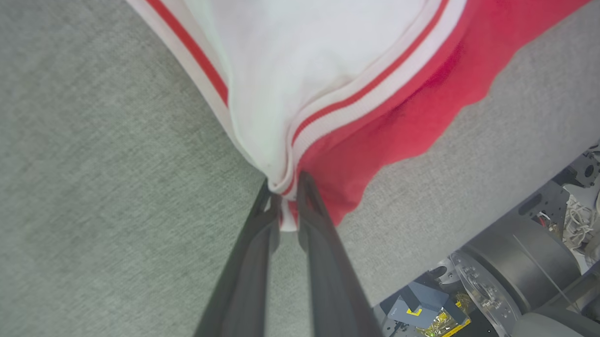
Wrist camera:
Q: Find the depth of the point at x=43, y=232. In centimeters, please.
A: Seen from the camera, the point at x=43, y=232 lies at a depth of 9.6cm.
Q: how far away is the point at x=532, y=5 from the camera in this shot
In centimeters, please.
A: From the viewpoint of this photo, the point at x=532, y=5 is 9.9cm away.
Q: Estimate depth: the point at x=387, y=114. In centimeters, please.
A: The point at x=387, y=114 appears at a camera distance of 10.1cm.
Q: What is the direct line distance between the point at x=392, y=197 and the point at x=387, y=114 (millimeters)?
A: The straight-line distance between the point at x=392, y=197 and the point at x=387, y=114 is 49mm.
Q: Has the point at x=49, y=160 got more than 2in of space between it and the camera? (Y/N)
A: Y.
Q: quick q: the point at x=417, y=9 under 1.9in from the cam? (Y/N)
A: N.
